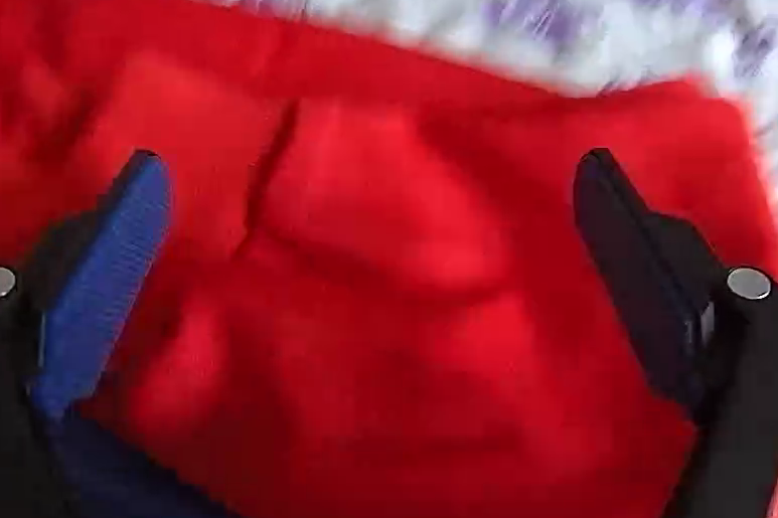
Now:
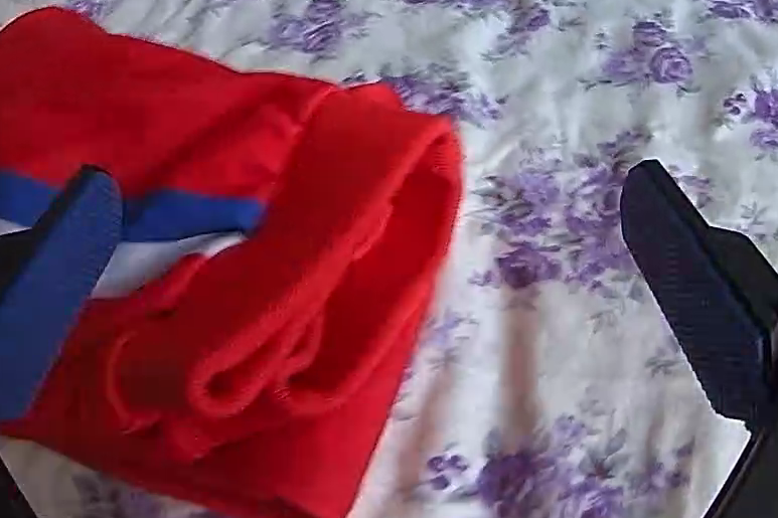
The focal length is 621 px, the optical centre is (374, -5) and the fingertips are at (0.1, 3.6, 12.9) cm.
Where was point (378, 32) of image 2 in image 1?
[618, 30]
